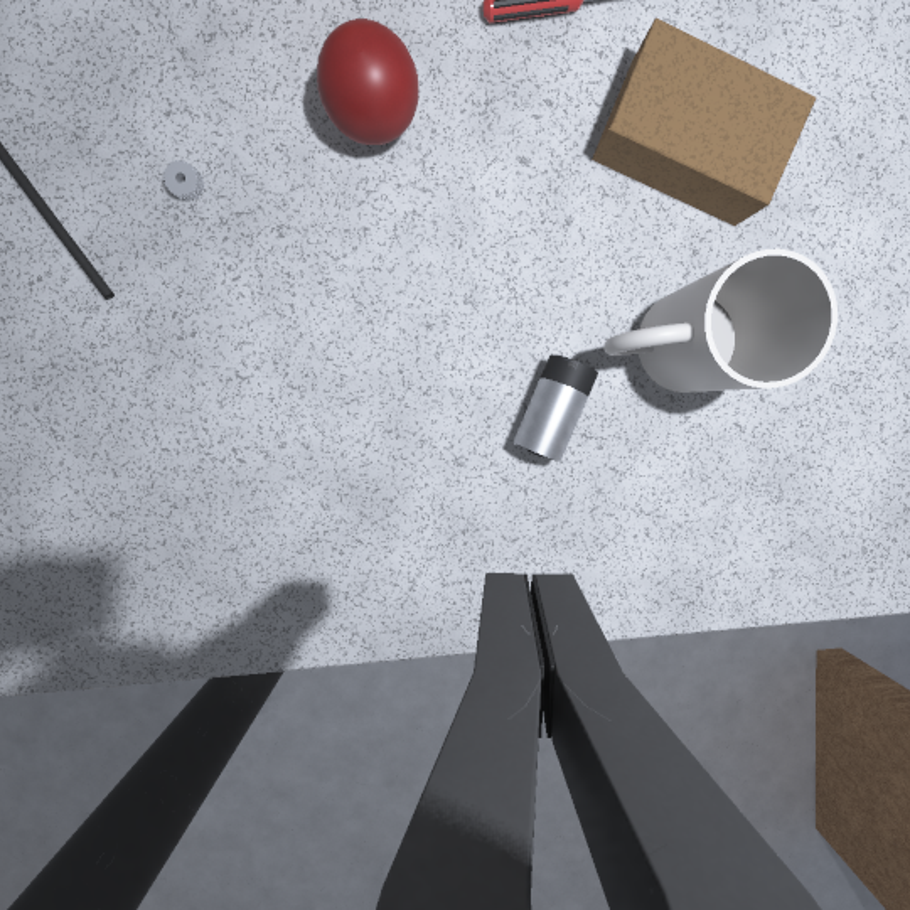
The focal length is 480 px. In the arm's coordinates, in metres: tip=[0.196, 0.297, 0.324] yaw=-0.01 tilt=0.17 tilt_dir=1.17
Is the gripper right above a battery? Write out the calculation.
Battery: pixel (555, 406)
Spot straight below the gripper: (473, 464)
Error right in the picture ≈ 0.049 m
Error up in the picture ≈ 0.039 m
Picture right, in the arm's axes = (cos(yaw), sin(yaw)) = (cos(-0.01), sin(-0.01)) = (1.000, -0.010)
Picture up, in the arm's axes = (-sin(yaw), cos(yaw)) = (0.010, 1.000)
Move = error right × picture right + error up × picture up = 0.049 × (1.000, -0.010) + 0.039 × (0.010, 1.000) = (0.049, 0.039) m
Target = tip + move = (0.196, 0.297) + (0.049, 0.039) = (0.245, 0.336) m
Distance to move = √(0.049² + 0.039²) = 0.063 m
Lined up (within 0.02 m)? 0.063 ≥ 0.02, so no
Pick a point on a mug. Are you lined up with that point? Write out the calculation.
Mug: pixel (749, 326)
Spot straight below the gripper: (473, 464)
Error right in the picture ≈ 0.175 m
Error up in the picture ≈ 0.090 m
Picture right, in the arm's axes = (cos(yaw), sin(yaw)) = (cos(-0.01), sin(-0.01)) = (1.000, -0.010)
Picture up, in the arm's axes = (-sin(yaw), cos(yaw)) = (0.010, 1.000)
Move = error right × picture right + error up × picture up = 0.175 × (1.000, -0.010) + 0.090 × (0.010, 1.000) = (0.176, 0.088) m
Target = tip + move = (0.196, 0.297) + (0.176, 0.088) = (0.372, 0.385) m
Distance to move = √(0.176² + 0.088²) = 0.197 m
Lined up (within 0.02 m)? 0.197 ≥ 0.02, so no
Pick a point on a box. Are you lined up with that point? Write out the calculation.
Box: pixel (703, 125)
Spot straight below the gripper: (473, 464)
Error right in the picture ≈ 0.131 m
Error up in the picture ≈ 0.199 m
Picture right, in the arm's axes = (cos(yaw), sin(yaw)) = (cos(-0.01), sin(-0.01)) = (1.000, -0.010)
Picture up, in the arm's axes = (-sin(yaw), cos(yaw)) = (0.010, 1.000)
Move = error right × picture right + error up × picture up = 0.131 × (1.000, -0.010) + 0.199 × (0.010, 1.000) = (0.133, 0.198) m
Target = tip + move = (0.196, 0.297) + (0.133, 0.198) = (0.329, 0.495) m
Distance to move = √(0.133² + 0.198²) = 0.239 m
Lined up (within 0.02 m)? 0.239 ≥ 0.02, so no
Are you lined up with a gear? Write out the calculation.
Gear: pixel (177, 179)
Spot straight below the gripper: (473, 464)
Error right in the picture ≈ -0.181 m
Error up in the picture ≈ 0.179 m
Picture right, in the arm's axes = (cos(yaw), sin(yaw)) = (cos(-0.01), sin(-0.01)) = (1.000, -0.010)
Picture up, in the arm's axes = (-sin(yaw), cos(yaw)) = (0.010, 1.000)
Move = error right × picture right + error up × picture up = -0.181 × (1.000, -0.010) + 0.179 × (0.010, 1.000) = (-0.179, 0.181) m
Target = tip + move = (0.196, 0.297) + (-0.179, 0.181) = (0.017, 0.478) m
Distance to move = √((-0.179)² + 0.181²) = 0.255 m
Lined up (within 0.02 m)? 0.255 ≥ 0.02, so no
